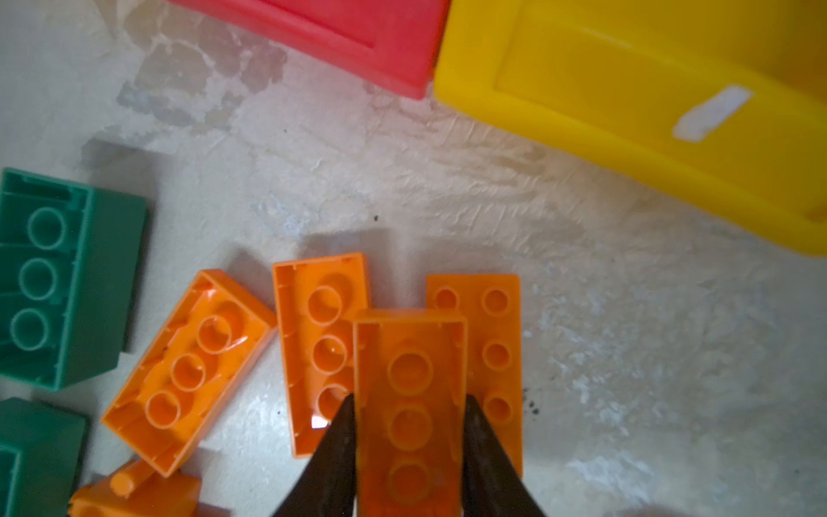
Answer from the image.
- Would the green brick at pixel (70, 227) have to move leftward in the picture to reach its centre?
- No
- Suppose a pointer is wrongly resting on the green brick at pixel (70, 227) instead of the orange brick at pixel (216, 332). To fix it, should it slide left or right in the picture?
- Right
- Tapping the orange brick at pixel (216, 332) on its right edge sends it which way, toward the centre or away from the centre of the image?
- Away from the centre
